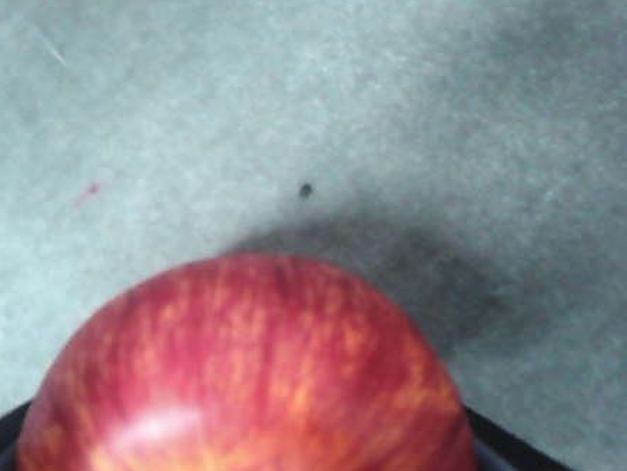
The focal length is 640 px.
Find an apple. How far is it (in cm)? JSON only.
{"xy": [248, 445], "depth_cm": 8.0}
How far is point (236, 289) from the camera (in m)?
0.088
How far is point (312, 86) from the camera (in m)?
0.137
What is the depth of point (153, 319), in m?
0.087
